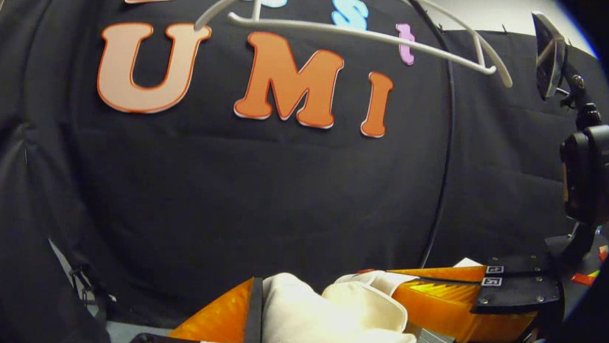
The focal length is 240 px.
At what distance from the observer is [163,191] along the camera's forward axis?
0.589m

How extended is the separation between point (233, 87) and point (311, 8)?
0.448 meters

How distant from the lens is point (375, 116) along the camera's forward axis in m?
0.791

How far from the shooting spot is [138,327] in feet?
2.096

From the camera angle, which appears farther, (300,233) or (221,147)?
(300,233)

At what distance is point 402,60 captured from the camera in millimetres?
788

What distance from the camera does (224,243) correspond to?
2.306 ft

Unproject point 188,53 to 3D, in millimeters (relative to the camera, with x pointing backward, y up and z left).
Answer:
(-511, 370, 302)

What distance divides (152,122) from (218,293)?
0.731 meters

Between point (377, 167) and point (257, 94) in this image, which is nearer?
point (257, 94)

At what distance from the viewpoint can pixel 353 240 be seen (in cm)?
87.6

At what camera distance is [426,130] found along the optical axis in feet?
2.952

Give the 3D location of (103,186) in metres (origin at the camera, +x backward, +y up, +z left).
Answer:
(-0.509, -0.051, 0.589)

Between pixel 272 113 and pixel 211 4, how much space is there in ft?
1.470

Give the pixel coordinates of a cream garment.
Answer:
(315, 338)

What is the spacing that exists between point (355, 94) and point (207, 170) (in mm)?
540

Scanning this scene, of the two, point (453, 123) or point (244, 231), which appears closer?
point (244, 231)

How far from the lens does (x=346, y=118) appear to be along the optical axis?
0.738m
